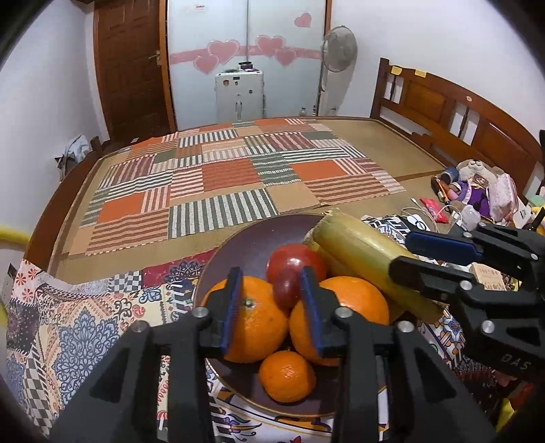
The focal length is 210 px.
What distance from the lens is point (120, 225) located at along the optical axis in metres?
0.495

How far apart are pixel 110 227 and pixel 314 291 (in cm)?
63.8

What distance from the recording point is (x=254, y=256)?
20.3cm

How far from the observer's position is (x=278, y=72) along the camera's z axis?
159.9cm

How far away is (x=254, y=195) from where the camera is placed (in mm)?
598

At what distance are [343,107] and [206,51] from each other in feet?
4.412

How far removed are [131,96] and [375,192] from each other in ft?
8.343

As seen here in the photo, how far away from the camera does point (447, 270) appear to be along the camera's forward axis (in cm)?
8.1

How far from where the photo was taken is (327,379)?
0.388ft

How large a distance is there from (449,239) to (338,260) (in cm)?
8.4

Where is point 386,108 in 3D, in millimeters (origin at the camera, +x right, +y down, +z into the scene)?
(839, -836, 1233)

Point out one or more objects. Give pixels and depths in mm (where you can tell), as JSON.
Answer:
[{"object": "wooden headboard", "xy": [425, 101], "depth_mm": 877}, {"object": "dark purple bowl", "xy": [245, 245], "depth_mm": 207}, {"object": "striped patchwork mat", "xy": [238, 177], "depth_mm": 661}, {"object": "red apple", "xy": [292, 262], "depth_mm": 151}, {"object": "patterned cloth", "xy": [85, 323]}, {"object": "thick yellow-green stalk", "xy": [358, 252], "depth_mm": 131}]

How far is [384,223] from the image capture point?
25.9 centimetres

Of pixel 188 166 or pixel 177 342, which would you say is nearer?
pixel 177 342

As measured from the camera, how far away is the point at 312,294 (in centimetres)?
9.6

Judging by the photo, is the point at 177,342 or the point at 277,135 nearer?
the point at 177,342

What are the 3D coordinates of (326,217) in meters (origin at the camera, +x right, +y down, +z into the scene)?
(0.040, -0.002, 0.152)

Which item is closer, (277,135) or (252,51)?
(277,135)
